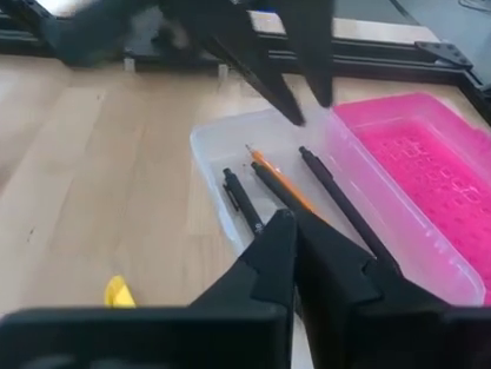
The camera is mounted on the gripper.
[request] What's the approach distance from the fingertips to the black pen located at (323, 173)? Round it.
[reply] ~0.21 m.
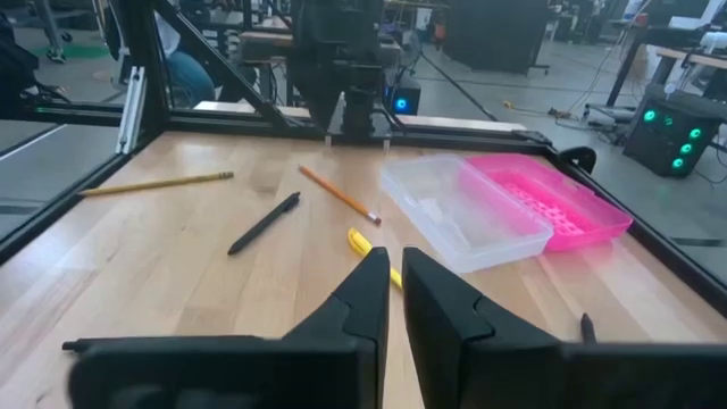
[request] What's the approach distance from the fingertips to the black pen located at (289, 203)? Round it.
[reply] ~0.34 m.
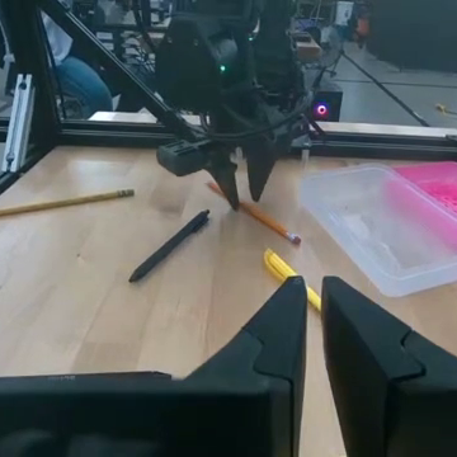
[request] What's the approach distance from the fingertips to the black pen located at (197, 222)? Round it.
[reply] ~0.34 m.
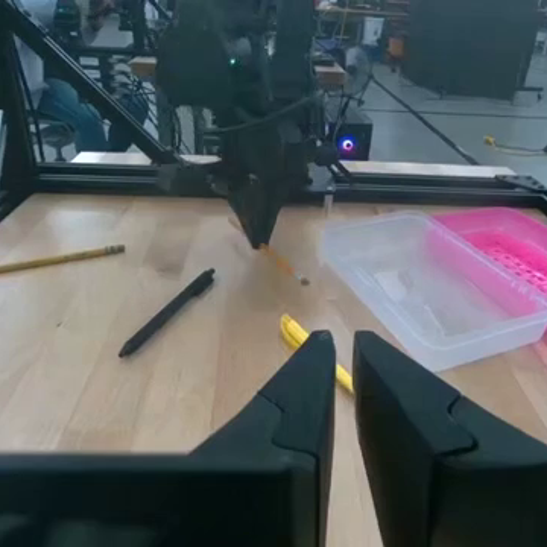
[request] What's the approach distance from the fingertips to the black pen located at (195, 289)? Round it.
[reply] ~0.33 m.
